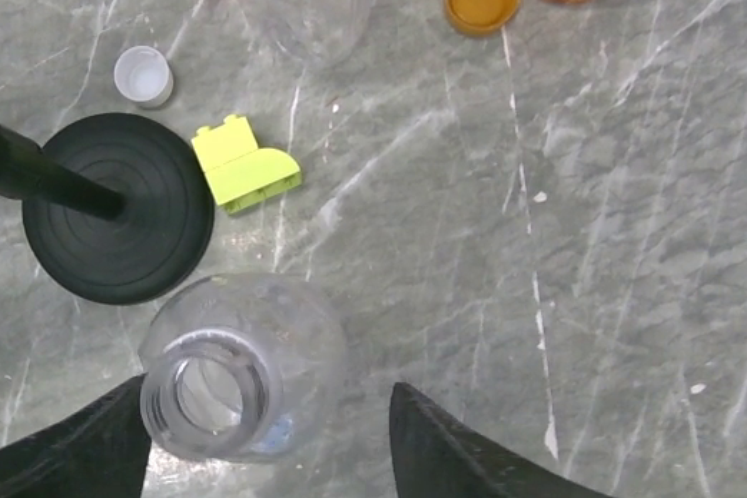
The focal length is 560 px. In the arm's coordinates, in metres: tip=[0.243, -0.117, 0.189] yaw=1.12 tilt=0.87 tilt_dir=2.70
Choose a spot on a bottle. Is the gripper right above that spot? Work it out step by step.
Bottle: pixel (238, 384)
Where the gripper would land: (273, 390)
Gap right in the picture ≈ -0.008 m
Gap up in the picture ≈ 0.004 m
Picture right, in the arm's axes = (cos(yaw), sin(yaw)) = (cos(1.12), sin(1.12)) = (0.436, 0.900)
Picture up, in the arm's axes = (-sin(yaw), cos(yaw)) = (-0.900, 0.436)
Move = gap right × picture right + gap up × picture up = -0.008 × (0.436, 0.900) + 0.004 × (-0.900, 0.436) = (-0.007, -0.005) m
Goal = tip + move = (0.243, -0.117) + (-0.007, -0.005) = (0.236, -0.122) m
Distance to move = √((-0.007)² + (-0.005)²) = 0.009 m
Lined up (within 0.02 m)? 0.009 < 0.02, so yes
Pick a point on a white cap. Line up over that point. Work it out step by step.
White cap: pixel (143, 76)
Where the gripper would land: (273, 390)
Gap right in the picture ≈ -0.084 m
Gap up in the picture ≈ 0.156 m
Picture right, in the arm's axes = (cos(yaw), sin(yaw)) = (cos(1.12), sin(1.12)) = (0.436, 0.900)
Picture up, in the arm's axes = (-sin(yaw), cos(yaw)) = (-0.900, 0.436)
Move = gap right × picture right + gap up × picture up = -0.084 × (0.436, 0.900) + 0.156 × (-0.900, 0.436) = (-0.177, -0.008) m
Goal = tip + move = (0.243, -0.117) + (-0.177, -0.008) = (0.066, -0.125) m
Distance to move = √((-0.177)² + (-0.008)²) = 0.177 m
Lined up before the move (within 0.02 m)? 0.177 ≥ 0.02, so no
